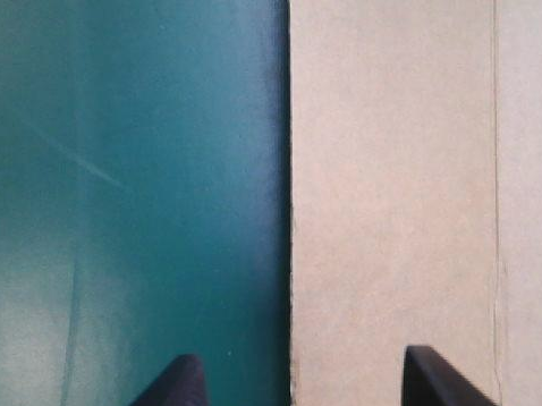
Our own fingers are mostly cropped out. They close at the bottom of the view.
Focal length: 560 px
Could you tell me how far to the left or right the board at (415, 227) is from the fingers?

53 millimeters right

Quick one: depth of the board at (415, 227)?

approximately 256 millimeters

